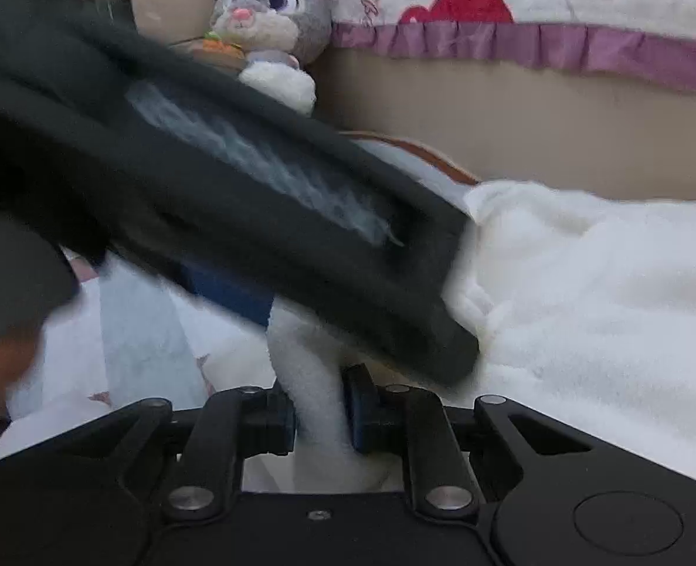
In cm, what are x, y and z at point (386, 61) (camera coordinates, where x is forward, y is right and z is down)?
(57.3, 6.0, -32.0)

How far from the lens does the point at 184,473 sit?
6.1 cm

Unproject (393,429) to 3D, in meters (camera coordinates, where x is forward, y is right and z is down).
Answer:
(0.090, 0.010, 0.032)

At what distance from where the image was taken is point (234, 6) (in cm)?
55.6

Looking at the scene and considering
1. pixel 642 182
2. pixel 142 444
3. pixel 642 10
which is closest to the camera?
pixel 142 444

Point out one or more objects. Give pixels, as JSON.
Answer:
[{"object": "white fleece garment", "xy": [618, 312]}]

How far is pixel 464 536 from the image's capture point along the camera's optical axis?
0.05 meters

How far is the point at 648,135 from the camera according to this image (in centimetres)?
29.1

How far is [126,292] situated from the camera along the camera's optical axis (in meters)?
0.35

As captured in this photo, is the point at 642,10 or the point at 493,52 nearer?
the point at 642,10

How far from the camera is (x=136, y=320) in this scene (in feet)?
1.04

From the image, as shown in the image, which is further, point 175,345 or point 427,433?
point 175,345

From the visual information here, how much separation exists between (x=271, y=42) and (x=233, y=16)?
0.07 metres

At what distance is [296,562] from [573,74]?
428mm

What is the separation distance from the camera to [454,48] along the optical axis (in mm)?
443

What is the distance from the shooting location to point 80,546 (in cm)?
4.0

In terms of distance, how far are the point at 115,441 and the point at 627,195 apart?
0.41 metres
